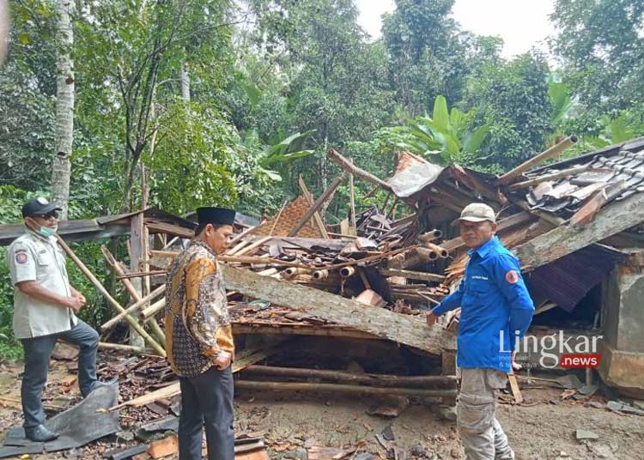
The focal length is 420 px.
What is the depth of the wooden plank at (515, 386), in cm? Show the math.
Opposite edges: (510, 374), (520, 403)
True span ≈ 36.4 cm
Span in the image = √((520 − 510)² + (403 − 374)²) = 31 px
Distance = focal length × true span ÷ span in the image = 420 × 36.4 ÷ 31 = 493.2 cm
